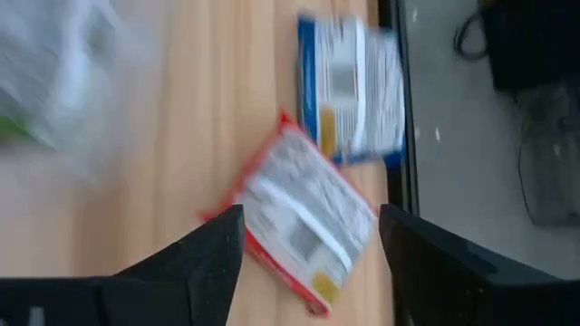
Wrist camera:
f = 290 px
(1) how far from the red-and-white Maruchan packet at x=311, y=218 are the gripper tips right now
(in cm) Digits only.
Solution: 11.4
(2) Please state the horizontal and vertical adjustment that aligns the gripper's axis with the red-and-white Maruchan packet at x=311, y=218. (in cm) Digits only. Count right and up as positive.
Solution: [0.6, -6.0]
